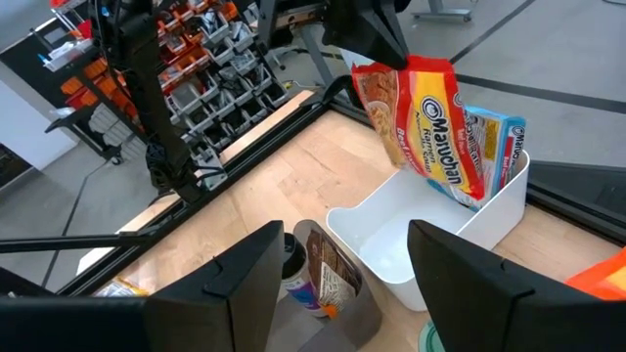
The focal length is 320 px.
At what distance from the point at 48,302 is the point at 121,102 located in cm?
281.9

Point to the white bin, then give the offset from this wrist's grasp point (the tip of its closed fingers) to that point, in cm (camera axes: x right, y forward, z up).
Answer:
(384, 231), offset (8.4, 31.5, -5.3)

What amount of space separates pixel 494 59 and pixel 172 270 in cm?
228.8

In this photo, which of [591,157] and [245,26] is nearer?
[591,157]

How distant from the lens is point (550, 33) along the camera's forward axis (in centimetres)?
199.1

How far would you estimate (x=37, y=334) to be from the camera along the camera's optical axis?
1.41 inches

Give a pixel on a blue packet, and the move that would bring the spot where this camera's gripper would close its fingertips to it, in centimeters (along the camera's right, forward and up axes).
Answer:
(497, 137), offset (16.3, 18.9, 5.7)

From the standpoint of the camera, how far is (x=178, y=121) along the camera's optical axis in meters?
2.160

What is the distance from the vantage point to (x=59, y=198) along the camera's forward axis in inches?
159.77

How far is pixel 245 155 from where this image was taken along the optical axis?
0.750 metres

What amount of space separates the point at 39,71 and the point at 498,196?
4.956 meters

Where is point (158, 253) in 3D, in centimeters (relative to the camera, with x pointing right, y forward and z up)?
(-32.6, 65.8, -15.8)

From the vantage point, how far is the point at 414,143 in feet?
1.004

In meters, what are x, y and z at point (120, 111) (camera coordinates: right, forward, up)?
(-1.481, 2.397, 0.507)

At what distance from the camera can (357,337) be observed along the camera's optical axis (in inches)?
12.70

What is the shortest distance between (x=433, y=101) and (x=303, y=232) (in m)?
0.197

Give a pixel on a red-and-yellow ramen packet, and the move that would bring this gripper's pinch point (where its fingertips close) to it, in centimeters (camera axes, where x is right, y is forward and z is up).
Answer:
(429, 123), offset (9.0, 16.7, 6.6)

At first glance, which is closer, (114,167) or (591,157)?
(591,157)

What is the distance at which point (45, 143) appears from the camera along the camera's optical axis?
4.318 m
